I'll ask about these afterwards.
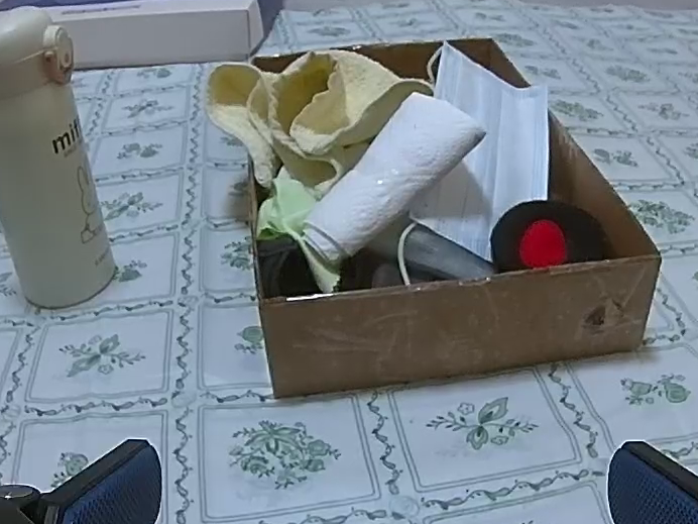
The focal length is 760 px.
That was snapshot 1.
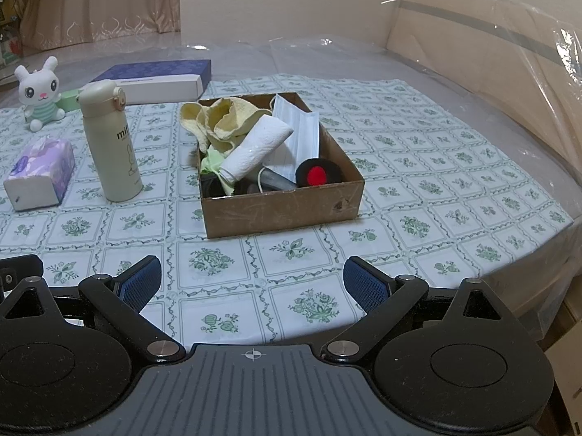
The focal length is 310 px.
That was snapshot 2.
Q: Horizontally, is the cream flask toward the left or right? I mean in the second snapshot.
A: left
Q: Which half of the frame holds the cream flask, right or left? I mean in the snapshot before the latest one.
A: left
